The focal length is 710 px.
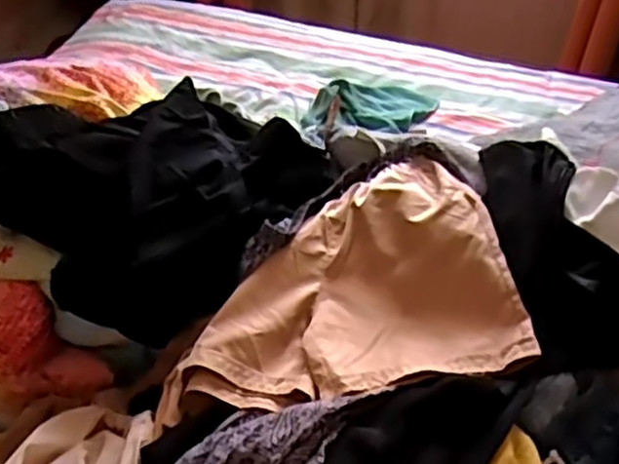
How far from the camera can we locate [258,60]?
1604 millimetres

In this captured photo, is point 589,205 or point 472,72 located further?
point 472,72

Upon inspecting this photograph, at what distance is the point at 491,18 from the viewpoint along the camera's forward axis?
2234 mm

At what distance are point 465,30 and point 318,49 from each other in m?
0.83

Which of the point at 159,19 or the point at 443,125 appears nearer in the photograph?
the point at 443,125

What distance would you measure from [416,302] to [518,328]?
11.5 cm

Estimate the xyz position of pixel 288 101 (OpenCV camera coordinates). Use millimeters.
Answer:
(-44, -266, 1456)

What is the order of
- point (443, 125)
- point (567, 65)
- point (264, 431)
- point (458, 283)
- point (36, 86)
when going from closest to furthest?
point (264, 431) → point (458, 283) → point (36, 86) → point (443, 125) → point (567, 65)

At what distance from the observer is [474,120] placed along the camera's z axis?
4.709ft

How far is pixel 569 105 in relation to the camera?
1.44 metres

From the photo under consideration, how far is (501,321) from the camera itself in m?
0.77

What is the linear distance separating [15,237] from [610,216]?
0.72 metres

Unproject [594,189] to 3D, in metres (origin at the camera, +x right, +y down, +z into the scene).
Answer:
(0.330, -0.049, 0.841)

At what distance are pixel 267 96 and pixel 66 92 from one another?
463 mm

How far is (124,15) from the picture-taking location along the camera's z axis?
66.19 inches

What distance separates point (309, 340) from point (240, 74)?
88.8 cm

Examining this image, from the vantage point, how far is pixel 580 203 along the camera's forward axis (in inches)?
32.73

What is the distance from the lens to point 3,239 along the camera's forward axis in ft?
2.93

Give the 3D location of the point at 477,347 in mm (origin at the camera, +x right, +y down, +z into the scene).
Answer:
(179, 124, 770)

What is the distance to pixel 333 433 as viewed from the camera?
69.5 cm

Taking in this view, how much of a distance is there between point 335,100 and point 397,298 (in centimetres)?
67.4

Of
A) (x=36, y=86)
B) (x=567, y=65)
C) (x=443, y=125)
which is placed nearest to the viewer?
(x=36, y=86)

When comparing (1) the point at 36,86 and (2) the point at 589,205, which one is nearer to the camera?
(2) the point at 589,205
